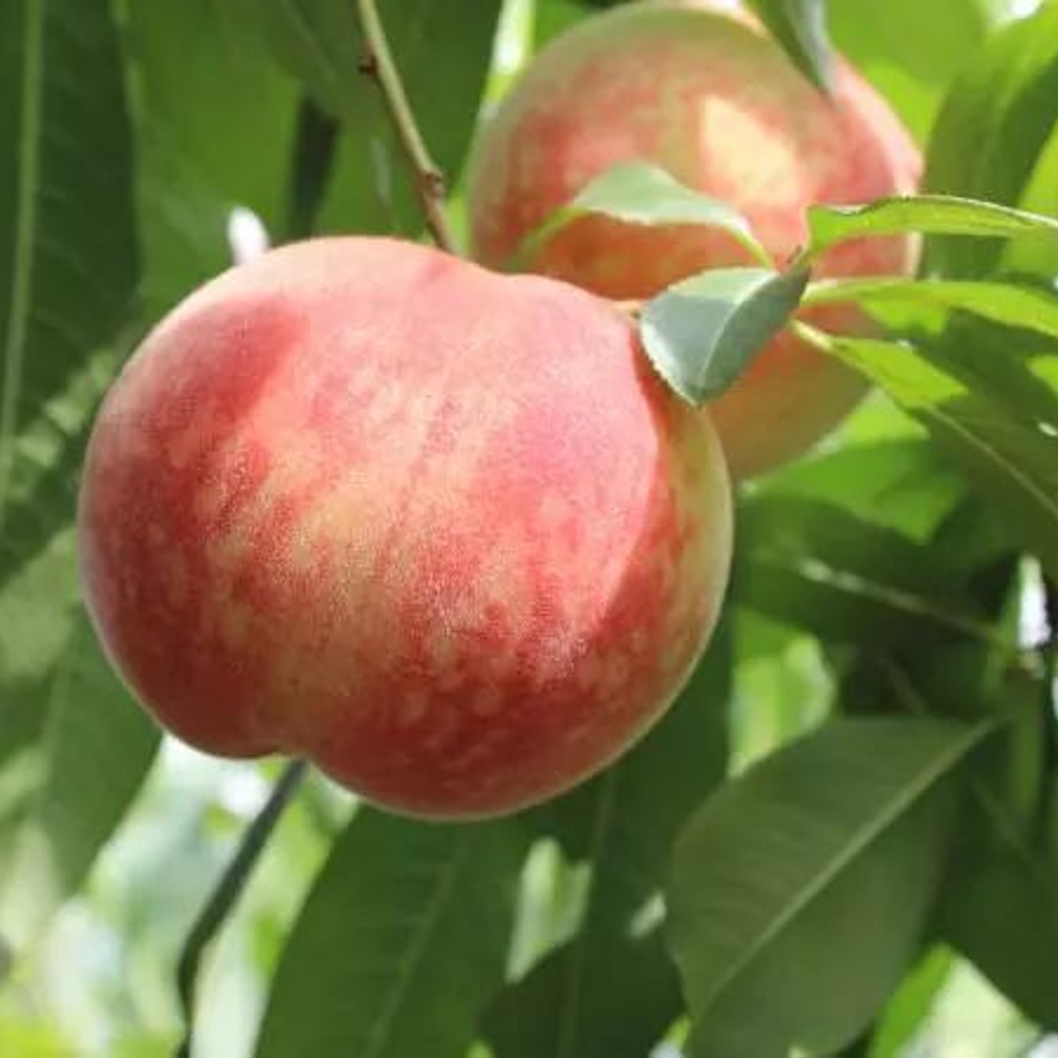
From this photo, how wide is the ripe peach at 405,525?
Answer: 0.071 metres
